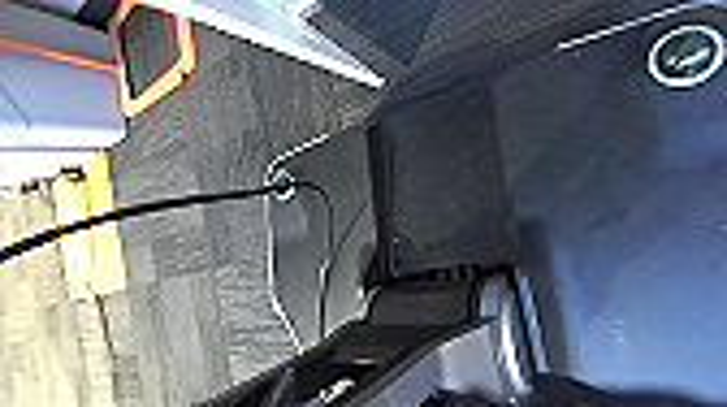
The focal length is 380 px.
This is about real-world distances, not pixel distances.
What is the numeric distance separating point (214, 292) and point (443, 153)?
955 mm

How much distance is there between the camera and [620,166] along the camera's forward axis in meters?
0.38

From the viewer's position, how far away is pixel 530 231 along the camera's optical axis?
1.404 ft

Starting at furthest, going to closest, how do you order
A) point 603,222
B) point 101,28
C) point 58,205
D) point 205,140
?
point 58,205 → point 101,28 → point 205,140 → point 603,222

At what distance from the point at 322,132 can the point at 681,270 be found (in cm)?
76.4

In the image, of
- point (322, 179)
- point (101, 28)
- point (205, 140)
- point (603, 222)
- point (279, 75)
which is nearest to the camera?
point (603, 222)

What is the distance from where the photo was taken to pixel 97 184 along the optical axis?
1.64 meters

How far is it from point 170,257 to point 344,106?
2.842 ft

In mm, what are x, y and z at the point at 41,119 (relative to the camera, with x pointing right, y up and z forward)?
(-1046, 294, 1257)

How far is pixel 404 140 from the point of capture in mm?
583

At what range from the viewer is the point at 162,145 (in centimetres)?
135.9

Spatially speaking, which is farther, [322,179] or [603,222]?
[322,179]

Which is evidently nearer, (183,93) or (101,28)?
(183,93)

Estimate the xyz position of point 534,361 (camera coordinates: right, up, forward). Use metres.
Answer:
(0.186, -0.159, 0.388)

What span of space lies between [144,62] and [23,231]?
1526 mm

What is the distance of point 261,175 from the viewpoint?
1086 mm

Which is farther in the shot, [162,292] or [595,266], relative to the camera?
[162,292]

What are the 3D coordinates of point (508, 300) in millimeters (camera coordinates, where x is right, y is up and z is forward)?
(155, -94, 379)

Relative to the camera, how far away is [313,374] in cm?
33.7

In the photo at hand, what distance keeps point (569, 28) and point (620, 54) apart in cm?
31.9

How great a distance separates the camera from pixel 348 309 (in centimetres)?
57.0

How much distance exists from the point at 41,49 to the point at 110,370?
1298mm

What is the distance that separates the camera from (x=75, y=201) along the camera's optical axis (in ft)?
5.75
